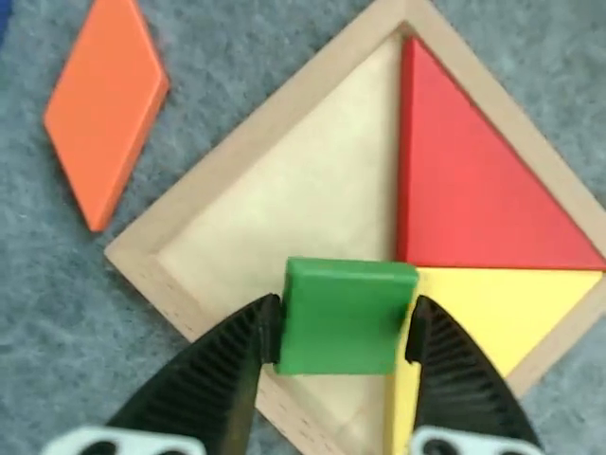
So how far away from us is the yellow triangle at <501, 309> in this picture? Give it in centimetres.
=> 13.5 centimetres
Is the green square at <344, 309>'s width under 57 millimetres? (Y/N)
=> Y
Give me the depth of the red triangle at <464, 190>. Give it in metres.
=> 0.131 metres
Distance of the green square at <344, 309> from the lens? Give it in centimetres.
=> 11.4 centimetres
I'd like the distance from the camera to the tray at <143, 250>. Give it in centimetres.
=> 12.0 centimetres
